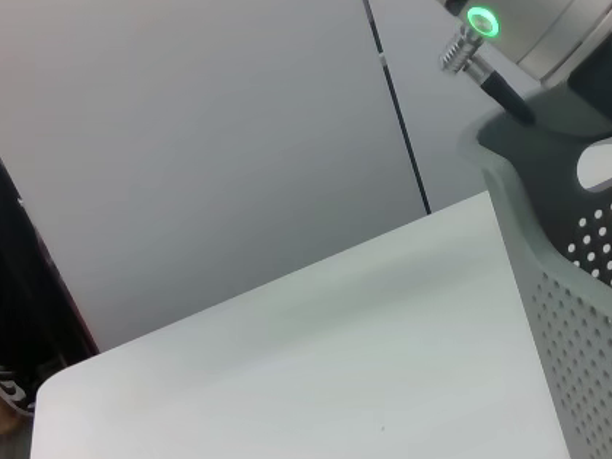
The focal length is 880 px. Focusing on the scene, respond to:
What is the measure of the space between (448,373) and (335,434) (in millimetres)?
86

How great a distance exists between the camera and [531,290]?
40.1 cm

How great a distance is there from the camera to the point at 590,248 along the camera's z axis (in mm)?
469

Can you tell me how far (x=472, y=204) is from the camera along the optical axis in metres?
0.827

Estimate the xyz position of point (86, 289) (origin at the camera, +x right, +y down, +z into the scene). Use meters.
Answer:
(-0.231, 0.063, 0.937)

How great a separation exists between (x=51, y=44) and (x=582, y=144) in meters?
0.564

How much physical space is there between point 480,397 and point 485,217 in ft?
0.896

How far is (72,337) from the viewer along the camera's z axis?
4.148ft

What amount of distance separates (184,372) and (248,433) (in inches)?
5.19

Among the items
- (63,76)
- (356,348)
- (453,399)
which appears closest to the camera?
(453,399)

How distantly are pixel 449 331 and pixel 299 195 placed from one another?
1.155 ft

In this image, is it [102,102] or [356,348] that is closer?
[356,348]

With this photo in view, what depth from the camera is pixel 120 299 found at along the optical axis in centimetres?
94.8

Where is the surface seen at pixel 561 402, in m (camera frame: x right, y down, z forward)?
(0.126, 0.086, 0.431)

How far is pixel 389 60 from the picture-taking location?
91.1 centimetres

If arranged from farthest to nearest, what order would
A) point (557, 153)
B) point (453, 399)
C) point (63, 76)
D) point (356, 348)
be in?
point (63, 76) → point (356, 348) → point (453, 399) → point (557, 153)

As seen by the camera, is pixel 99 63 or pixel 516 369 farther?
pixel 99 63

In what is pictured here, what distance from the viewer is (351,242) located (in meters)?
0.975

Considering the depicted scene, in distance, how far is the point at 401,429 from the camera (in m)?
0.544

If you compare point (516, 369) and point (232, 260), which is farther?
point (232, 260)

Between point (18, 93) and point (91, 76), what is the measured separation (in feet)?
0.229

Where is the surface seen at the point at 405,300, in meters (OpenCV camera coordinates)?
(0.079, 0.057, 0.698)

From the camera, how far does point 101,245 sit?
0.924 metres
